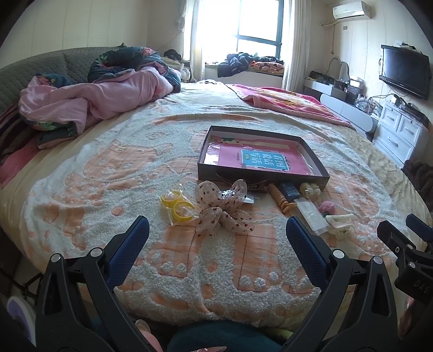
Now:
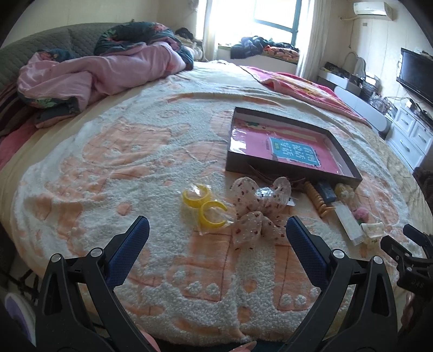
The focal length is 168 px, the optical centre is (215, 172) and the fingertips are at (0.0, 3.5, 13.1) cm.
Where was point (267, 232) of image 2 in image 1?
[225, 223]
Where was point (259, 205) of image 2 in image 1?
[220, 203]
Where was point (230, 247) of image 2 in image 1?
[195, 235]
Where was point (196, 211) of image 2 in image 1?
[170, 209]
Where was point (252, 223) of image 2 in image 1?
[211, 215]
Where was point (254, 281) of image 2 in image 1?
[215, 262]
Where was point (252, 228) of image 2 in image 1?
[210, 219]
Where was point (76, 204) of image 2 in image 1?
[80, 209]
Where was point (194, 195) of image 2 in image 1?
[169, 198]
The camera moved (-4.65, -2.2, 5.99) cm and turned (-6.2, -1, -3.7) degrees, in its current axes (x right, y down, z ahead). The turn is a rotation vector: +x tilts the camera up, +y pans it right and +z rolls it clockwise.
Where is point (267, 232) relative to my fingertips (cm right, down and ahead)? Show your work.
Same point in image 1: (225, 223)
Lens distortion: too large to triangulate
Depth: about 18.3 cm
Right of the camera: about 6.1 cm
Down from the camera: about 7.1 cm
Offset = (right, down, depth) - fingertips = (6.1, 7.1, 18.3) - (0.0, 3.5, 13.1) = (6.1, 3.6, 5.2) cm
Between the fingers? no
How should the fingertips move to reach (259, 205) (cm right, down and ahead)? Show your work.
Same point in image 1: (220, 203)
Lens distortion: too large to triangulate
Depth: about 19.8 cm
Right of the camera: about 5.4 cm
Down from the camera: about 4.1 cm
Offset = (right, down, depth) - fingertips = (5.4, 4.1, 19.8) - (0.0, 3.5, 13.1) = (5.4, 0.6, 6.7) cm
Between the fingers? no
